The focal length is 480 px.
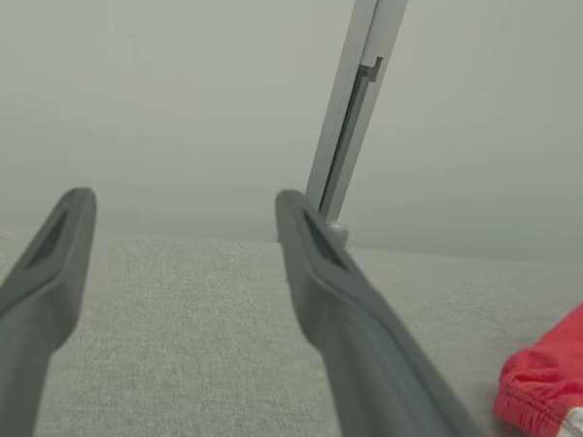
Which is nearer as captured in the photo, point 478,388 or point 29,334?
point 29,334

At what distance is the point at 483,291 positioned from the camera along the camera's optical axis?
458 mm

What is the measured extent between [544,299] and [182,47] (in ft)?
1.605

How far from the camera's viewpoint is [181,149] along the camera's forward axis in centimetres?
67.5

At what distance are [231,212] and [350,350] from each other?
67.9 cm

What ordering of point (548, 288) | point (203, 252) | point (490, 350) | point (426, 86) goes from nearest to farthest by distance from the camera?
point (490, 350)
point (203, 252)
point (548, 288)
point (426, 86)

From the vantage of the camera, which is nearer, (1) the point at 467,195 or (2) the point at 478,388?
(2) the point at 478,388

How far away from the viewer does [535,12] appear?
69.5 centimetres

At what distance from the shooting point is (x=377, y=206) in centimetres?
80.7

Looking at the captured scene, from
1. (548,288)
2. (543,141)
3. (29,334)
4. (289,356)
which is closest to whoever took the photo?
(29,334)

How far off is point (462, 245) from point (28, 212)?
71.2 centimetres

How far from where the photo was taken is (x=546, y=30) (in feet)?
2.336

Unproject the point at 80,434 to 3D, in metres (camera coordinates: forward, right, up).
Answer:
(0.234, -0.105, -0.109)

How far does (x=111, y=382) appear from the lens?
0.870ft

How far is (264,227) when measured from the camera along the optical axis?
77.2 centimetres

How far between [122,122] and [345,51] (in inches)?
12.84

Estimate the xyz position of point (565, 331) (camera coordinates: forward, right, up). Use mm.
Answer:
(321, 160, -66)

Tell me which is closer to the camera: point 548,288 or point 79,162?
point 548,288

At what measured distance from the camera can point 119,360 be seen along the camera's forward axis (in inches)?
11.03

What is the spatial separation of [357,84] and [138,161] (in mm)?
339

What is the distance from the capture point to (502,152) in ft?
2.622

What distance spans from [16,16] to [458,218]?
2.423 ft

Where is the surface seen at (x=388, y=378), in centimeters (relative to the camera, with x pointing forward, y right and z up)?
(7.1, 1.3, -2.2)
